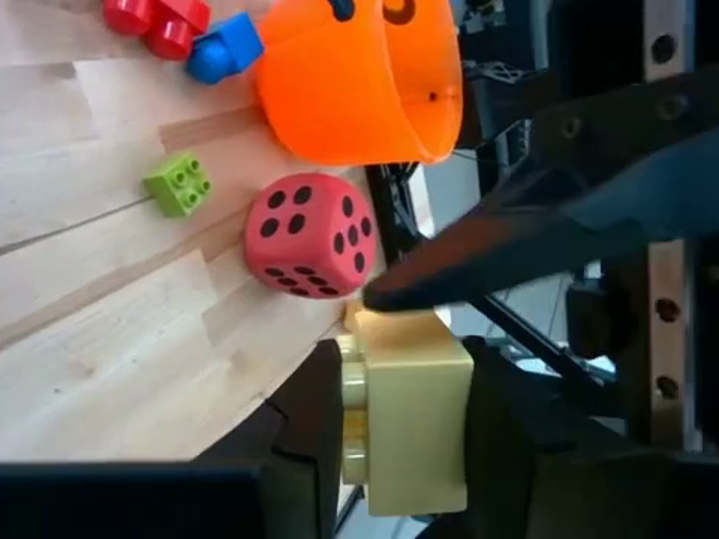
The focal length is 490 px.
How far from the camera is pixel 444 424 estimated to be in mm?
88

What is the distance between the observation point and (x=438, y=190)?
32.71 inches

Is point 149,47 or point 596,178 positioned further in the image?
point 149,47

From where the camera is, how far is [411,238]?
595 mm

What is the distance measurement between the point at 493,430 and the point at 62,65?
303mm

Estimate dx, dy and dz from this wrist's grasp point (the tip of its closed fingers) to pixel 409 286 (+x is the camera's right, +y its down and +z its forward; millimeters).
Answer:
(2, -17, -17)

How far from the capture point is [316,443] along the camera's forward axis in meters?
0.064

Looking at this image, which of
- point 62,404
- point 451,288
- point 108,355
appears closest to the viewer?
point 451,288

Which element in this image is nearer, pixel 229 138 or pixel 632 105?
pixel 632 105

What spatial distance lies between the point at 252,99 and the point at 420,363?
37.1 centimetres

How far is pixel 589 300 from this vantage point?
0.472 feet

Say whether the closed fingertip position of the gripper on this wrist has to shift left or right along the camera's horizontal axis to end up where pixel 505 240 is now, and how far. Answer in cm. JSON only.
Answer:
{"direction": "right", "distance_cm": 1.9}

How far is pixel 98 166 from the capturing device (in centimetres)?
28.4

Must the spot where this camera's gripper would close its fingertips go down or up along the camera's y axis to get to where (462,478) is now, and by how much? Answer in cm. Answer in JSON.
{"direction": "down", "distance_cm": 1.9}

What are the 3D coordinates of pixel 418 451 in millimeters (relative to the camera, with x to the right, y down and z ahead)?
(11, 33, 88)

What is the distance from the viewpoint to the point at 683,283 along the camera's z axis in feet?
0.379

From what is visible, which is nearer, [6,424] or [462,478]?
[462,478]

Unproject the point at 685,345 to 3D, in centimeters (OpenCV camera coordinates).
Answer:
(7.9, 1.8, 11.9)

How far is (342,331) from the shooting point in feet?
1.703

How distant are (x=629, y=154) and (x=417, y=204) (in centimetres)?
57.7

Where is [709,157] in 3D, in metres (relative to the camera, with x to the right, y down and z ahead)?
(0.062, -0.020, 0.087)

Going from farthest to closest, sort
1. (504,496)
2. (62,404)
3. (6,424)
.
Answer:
(62,404), (6,424), (504,496)

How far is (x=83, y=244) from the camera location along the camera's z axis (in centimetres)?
27.3

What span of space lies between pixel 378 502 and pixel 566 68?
12.0 centimetres

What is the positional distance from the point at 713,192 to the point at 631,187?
0.56 inches

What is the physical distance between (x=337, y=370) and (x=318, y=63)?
0.318 m

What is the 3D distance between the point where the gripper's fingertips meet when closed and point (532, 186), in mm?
51
